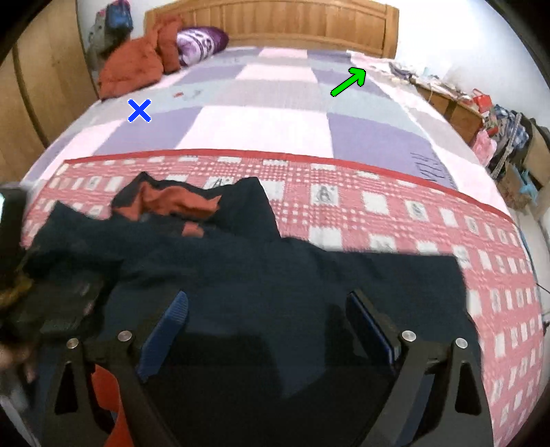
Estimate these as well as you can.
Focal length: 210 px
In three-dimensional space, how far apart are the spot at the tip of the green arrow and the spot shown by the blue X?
116.3 cm.
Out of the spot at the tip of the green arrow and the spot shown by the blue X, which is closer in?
The spot shown by the blue X.
